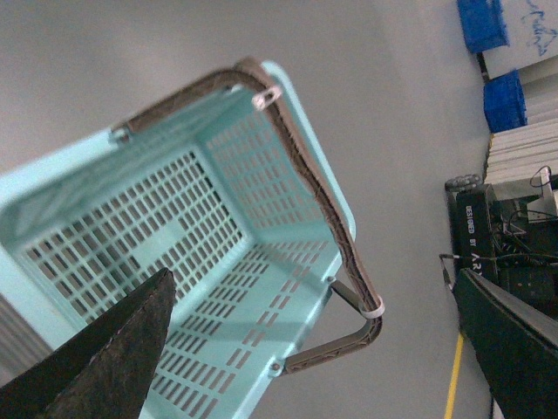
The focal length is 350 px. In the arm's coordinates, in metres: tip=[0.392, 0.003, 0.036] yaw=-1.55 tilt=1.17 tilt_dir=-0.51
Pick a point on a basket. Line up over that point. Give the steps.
Basket: at (53, 178)
Where the gripper would land: (35, 317)
Offset right in the image ~ -0.017 m (measured in the arm's xy plane; from this camera angle, the point appears right of the landing spot)
Offset up in the image ~ 0.091 m
Image right, in the arm's axes = (cos(yaw), sin(yaw)) = (cos(-1.55), sin(-1.55)) = (0.021, -1.000)
Image up, in the arm's axes = (-sin(yaw), cos(yaw)) = (1.000, 0.021)
Move = offset right * image right + offset up * image up = -0.017 * (0.021, -1.000) + 0.091 * (1.000, 0.021) = (0.091, 0.019) m
Target = tip + move = (0.392, 0.003) + (0.091, 0.019) = (0.483, 0.022) m
Length of the move = sqrt(0.091**2 + 0.019**2) = 0.093 m
Lined up already (within 0.02 m)? 0.093 >= 0.02, so no
